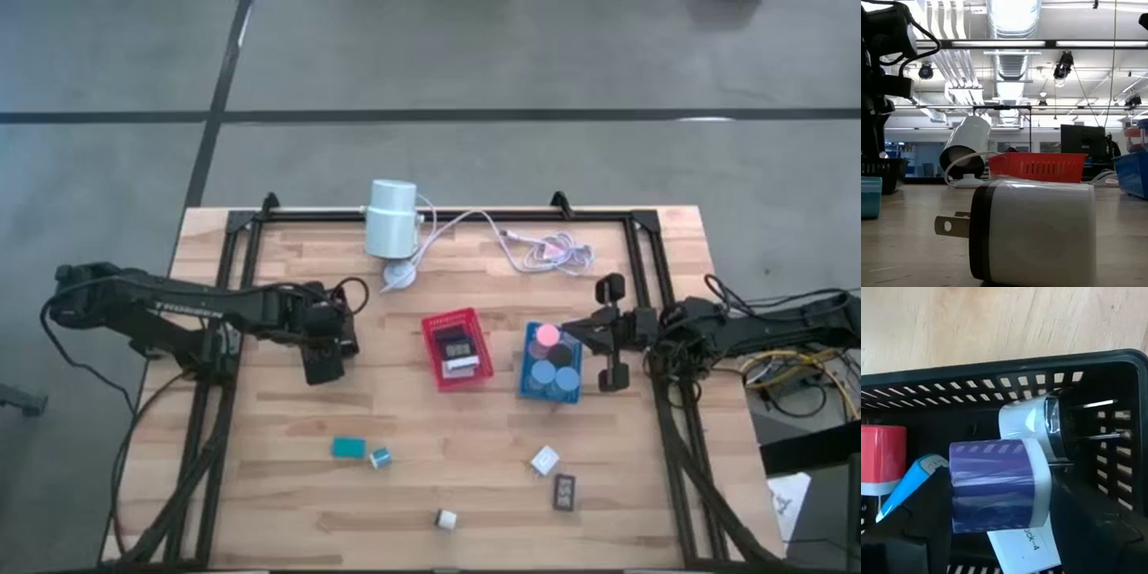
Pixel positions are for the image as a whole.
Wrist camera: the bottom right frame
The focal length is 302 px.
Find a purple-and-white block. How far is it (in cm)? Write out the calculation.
Location: (999, 488)
Edges: (952, 487), (1050, 482)
Span in the image = √((1050 - 952)² + (487 - 482)²) = 98 px
Physical span ≈ 3.0 cm
Distance = focal length × physical span / span in the image = 302 × 3.0 / 98 = 9.2 cm
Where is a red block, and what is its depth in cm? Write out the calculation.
Location: (871, 458)
Edges: (871, 495), (873, 425)
Span in the image = √((873 - 871)² + (495 - 425)²) = 70 px
Physical span ≈ 3.3 cm
Distance = focal length × physical span / span in the image = 302 × 3.3 / 70 = 14.2 cm
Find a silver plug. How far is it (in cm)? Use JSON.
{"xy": [1038, 421], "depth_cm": 11.7}
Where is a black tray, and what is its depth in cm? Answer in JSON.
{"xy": [959, 380], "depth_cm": 11.1}
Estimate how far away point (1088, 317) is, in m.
0.15
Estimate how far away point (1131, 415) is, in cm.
10.5
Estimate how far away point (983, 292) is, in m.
0.16
